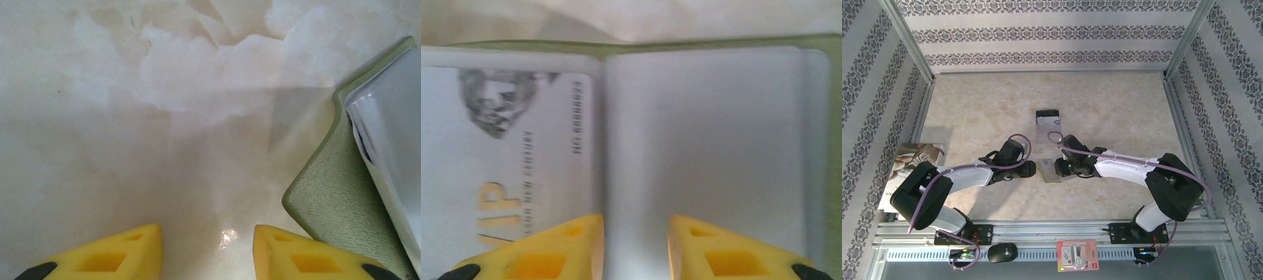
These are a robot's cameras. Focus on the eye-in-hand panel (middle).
Q: What is the credit card located at (x=495, y=146)'s position relative to the fingertips, in the tool frame in m?
A: 0.046 to the left, 0.016 up and 0.021 forward
Q: What is the open card holder located at (x=832, y=154)'s position relative to the fingertips, in the tool frame in m?
A: 0.065 to the right, 0.013 up and 0.020 forward
